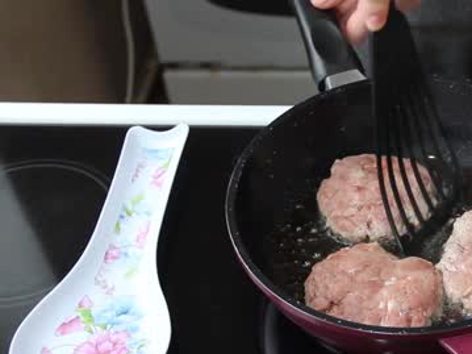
Give the true size of the meat patty seen at (x=375, y=287) along its longest axis. Answer in metres. Answer: Approximately 0.094 m.
Find the real distance, not the image one, between the meat patty seen at (x=375, y=287) and the black pan interior seen at (x=343, y=128). Answer in metres. Answer: They're about 0.167 m apart.
How far from the camera would you say the black pan interior is in metres? Answer: 0.997 m, roughly.
